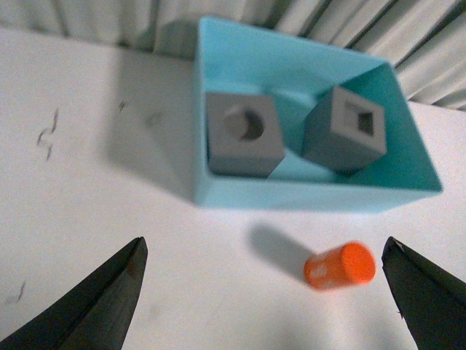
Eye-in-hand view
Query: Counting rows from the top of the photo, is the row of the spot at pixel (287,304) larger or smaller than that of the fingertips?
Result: larger
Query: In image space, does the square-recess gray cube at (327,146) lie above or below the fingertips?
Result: above
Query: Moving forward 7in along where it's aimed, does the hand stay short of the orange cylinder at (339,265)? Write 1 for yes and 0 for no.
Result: 0
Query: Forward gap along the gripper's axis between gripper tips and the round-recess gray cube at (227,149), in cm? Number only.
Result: 21.9
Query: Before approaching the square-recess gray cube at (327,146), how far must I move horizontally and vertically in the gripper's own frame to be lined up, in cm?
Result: right 12.5 / down 9.6
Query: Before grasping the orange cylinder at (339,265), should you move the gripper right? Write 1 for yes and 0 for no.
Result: 1
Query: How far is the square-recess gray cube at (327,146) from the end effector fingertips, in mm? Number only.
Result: 341
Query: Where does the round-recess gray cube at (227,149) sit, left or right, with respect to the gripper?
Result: left
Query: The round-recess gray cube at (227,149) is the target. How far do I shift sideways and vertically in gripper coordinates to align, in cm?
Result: left 1.4 / down 6.3
